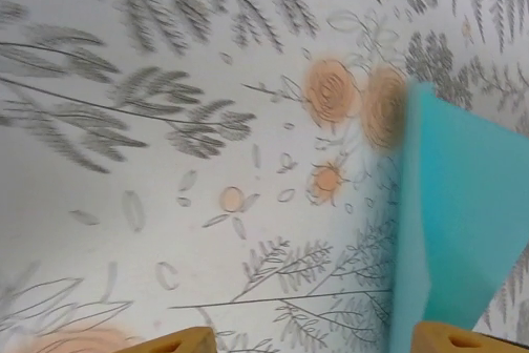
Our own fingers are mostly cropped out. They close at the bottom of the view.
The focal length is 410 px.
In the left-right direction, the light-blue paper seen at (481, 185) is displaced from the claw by 8 centimetres to the right.
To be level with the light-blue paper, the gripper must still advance 10 centimetres.
